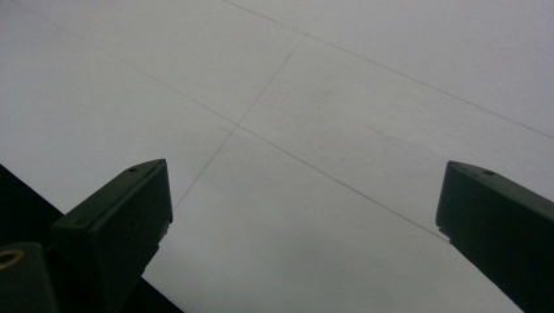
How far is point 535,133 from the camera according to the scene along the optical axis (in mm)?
178

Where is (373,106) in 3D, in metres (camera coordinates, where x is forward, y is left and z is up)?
(0.194, -0.066, 0.034)

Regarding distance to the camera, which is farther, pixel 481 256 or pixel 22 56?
pixel 22 56

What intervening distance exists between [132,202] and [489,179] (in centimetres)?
9.4

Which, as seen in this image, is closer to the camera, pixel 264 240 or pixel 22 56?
pixel 264 240

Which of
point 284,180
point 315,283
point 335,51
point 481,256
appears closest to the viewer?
point 481,256

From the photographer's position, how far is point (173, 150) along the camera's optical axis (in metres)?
0.19

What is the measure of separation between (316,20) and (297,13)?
18 mm

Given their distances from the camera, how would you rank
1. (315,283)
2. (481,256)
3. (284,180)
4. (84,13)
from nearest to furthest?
(481,256)
(315,283)
(284,180)
(84,13)

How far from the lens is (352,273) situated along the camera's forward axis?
0.515ft

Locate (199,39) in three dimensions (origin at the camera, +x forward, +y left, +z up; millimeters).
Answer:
(227, 62, 93)

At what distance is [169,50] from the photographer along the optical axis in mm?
225

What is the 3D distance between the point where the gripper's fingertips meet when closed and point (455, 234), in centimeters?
5.6

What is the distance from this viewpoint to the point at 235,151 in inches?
7.43

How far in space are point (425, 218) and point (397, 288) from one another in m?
0.04

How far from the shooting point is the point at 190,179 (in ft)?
0.60

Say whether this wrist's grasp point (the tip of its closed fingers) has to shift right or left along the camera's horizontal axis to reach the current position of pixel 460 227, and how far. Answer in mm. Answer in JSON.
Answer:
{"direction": "right", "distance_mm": 46}

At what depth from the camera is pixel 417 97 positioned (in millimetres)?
194

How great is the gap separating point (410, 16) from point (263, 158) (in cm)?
16.3

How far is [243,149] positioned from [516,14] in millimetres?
228

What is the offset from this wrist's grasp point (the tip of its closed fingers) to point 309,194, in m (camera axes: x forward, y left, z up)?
(0.062, -0.011, -0.017)

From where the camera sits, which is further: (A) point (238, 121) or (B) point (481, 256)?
(A) point (238, 121)

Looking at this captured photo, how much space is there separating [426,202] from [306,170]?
0.242ft

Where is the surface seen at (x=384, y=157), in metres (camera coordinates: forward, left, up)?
(0.180, -0.069, -0.001)

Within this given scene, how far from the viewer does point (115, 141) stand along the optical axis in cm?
19.8

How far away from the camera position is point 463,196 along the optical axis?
8.3cm

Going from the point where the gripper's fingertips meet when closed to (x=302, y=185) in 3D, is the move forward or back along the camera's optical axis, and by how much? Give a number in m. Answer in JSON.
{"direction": "forward", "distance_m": 0.065}
